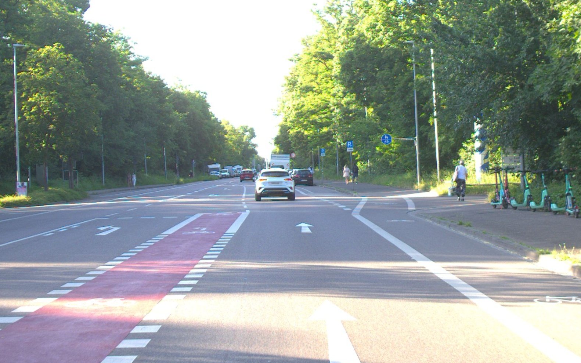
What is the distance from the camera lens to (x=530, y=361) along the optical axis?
10149 millimetres

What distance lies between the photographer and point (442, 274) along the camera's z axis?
18.1m

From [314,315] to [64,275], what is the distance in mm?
6140

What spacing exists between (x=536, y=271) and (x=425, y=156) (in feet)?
201

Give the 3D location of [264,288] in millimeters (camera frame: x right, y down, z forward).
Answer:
(-332, 1354, 15993)

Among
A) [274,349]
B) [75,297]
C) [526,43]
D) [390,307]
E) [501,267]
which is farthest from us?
[526,43]

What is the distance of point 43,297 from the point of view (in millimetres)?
15280

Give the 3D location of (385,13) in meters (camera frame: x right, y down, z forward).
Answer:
(5.77, -10.12, 76.21)

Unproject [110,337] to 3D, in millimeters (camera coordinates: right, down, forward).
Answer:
(-1618, 1395, 11329)

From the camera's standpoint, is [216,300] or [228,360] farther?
[216,300]

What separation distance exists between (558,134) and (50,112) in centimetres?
3935

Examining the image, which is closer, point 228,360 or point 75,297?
point 228,360

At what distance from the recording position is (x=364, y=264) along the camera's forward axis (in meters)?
19.8

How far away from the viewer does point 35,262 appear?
67.8ft

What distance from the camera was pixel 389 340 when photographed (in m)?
11.2

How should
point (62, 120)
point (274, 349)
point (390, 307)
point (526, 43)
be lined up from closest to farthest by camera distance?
1. point (274, 349)
2. point (390, 307)
3. point (526, 43)
4. point (62, 120)

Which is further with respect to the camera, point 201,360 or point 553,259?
point 553,259

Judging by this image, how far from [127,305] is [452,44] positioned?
2694cm

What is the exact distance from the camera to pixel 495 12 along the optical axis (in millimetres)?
45428

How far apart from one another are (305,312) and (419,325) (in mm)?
1491

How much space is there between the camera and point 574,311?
13.5 m

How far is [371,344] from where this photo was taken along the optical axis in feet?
35.8

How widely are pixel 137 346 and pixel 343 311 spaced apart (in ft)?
10.7
